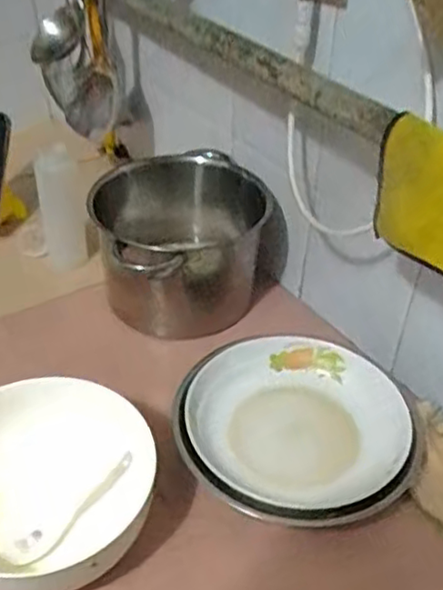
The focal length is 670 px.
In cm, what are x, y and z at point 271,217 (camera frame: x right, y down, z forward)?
(5.1, -8.0, 69.4)

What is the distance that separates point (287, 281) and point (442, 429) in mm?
248

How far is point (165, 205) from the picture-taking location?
0.83m

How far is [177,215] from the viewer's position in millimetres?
850

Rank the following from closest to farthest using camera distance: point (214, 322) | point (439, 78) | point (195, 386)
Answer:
point (439, 78) < point (195, 386) < point (214, 322)

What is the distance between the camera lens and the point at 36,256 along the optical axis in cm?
85.9

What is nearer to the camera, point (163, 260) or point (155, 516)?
point (155, 516)

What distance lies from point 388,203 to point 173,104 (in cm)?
49.4

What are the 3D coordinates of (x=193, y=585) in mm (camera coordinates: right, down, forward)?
(-22, 230, 516)

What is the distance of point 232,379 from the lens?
64.8 centimetres

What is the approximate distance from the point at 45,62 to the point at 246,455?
60.0cm

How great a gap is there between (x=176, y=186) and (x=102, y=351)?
218 mm

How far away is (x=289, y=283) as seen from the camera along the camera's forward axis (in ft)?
2.54

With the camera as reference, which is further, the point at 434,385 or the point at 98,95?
the point at 98,95

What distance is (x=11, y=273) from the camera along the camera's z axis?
846 millimetres

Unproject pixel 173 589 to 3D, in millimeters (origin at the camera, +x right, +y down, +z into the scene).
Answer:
(-38, 232, 513)

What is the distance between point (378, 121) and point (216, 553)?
14.19 inches

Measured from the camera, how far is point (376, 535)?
55.4 centimetres

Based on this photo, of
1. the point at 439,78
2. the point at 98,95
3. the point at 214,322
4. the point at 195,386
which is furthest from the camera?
the point at 98,95

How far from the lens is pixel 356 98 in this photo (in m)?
0.50

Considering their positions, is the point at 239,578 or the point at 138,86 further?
the point at 138,86

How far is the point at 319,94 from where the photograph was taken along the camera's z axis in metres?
0.53

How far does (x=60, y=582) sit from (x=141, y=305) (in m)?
0.33
